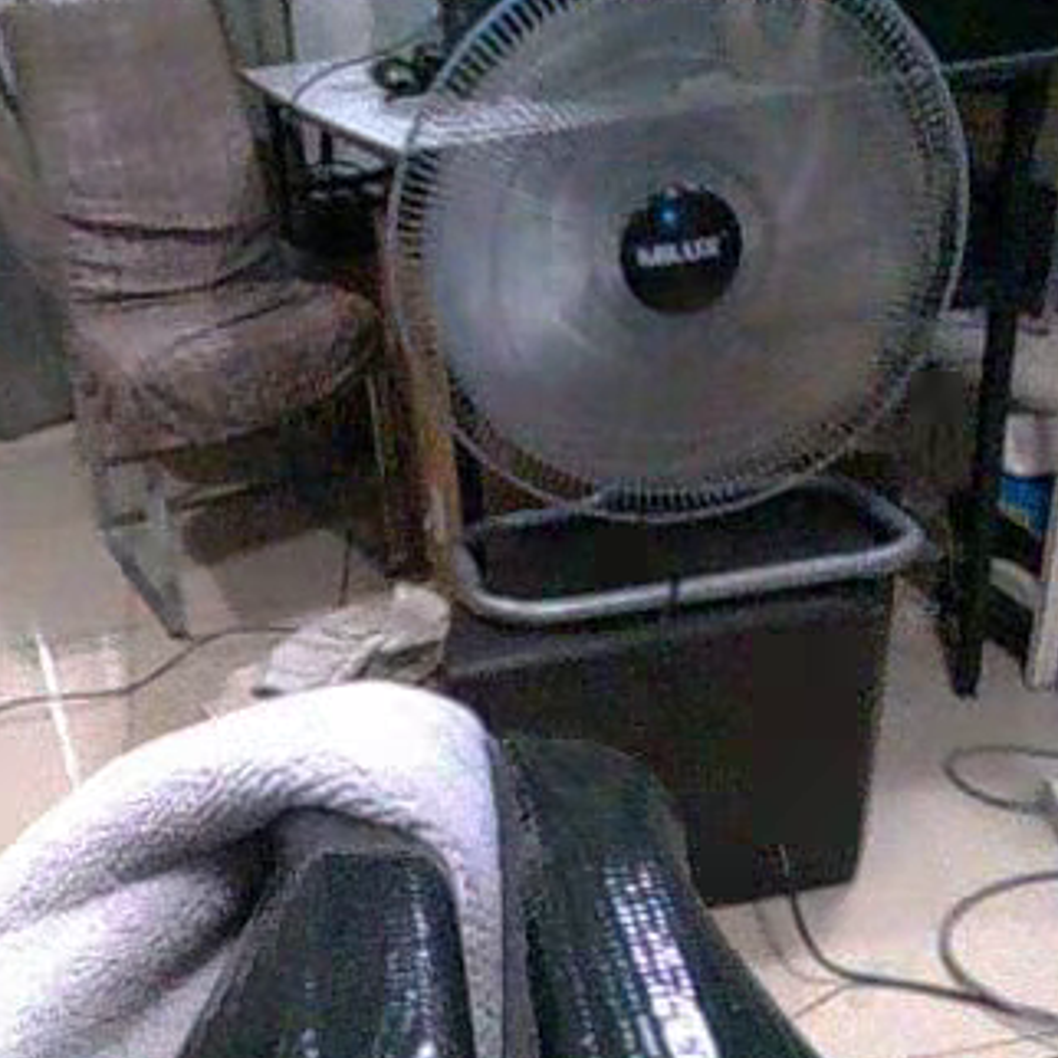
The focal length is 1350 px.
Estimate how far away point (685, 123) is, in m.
1.021
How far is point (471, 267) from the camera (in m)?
1.066
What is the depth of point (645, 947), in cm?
6.9
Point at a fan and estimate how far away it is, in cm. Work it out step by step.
Location: (678, 202)
Endpoints: (392, 223), (964, 223)
Apparent size = 964 - 392 = 572 px
Real size ~ 44.6 cm
Depth = focal length * real size / apparent size = 1350 * 44.6 / 572 = 105.3 cm
